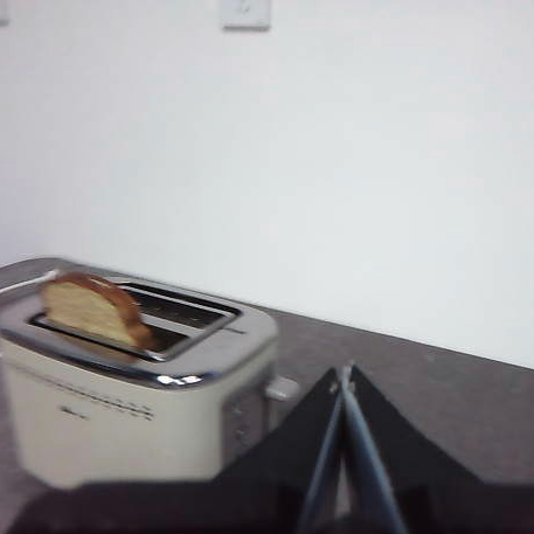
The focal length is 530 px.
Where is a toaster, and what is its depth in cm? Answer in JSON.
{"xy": [104, 409], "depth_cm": 43.8}
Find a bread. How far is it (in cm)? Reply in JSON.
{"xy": [83, 303], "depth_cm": 46.0}
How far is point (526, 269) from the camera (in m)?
0.756
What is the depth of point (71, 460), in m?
0.483
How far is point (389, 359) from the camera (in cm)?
80.3
